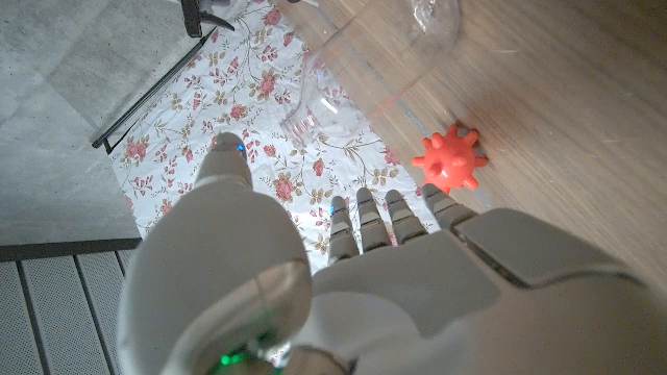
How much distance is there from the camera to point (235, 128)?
29.49 inches

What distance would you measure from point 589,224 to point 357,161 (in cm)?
48.3

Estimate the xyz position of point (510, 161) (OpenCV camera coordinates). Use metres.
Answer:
(0.159, -0.025, 0.202)

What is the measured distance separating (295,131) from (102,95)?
1.07 m

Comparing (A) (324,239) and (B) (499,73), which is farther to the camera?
(A) (324,239)

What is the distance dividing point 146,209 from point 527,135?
3.378ft

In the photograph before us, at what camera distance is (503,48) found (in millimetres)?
141

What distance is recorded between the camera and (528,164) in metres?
0.18

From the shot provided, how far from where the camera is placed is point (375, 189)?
0.61m

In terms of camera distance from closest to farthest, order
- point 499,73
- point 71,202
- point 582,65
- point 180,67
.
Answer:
point 582,65, point 499,73, point 180,67, point 71,202

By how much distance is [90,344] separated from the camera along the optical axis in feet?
3.65

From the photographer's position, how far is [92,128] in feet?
2.98

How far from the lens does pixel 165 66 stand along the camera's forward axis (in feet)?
2.90

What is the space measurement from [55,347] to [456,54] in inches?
67.57

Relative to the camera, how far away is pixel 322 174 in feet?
2.15

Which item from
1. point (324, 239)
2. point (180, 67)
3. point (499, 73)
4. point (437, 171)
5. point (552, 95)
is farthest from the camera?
point (180, 67)

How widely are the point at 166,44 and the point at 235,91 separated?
0.33m

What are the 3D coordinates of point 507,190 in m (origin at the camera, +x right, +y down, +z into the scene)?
(0.180, -0.003, 0.234)

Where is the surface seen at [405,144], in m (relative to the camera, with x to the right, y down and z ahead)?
(0.147, -0.086, 0.438)

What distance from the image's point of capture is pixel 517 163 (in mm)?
195

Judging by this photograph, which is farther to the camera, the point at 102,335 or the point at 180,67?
the point at 102,335

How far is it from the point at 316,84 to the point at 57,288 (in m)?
1.72
